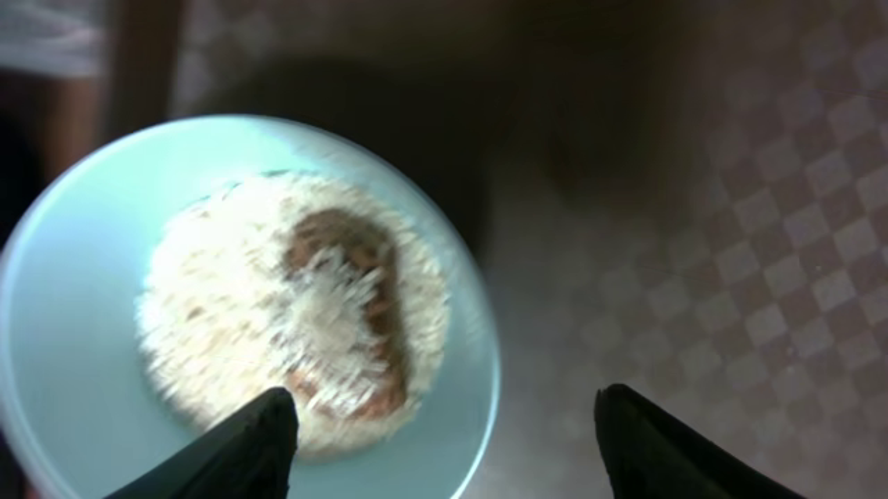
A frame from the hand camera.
1. Check whether the light-blue bowl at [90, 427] sits less than 50 mm away from the jaw tips. Answer in JSON.
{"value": false}
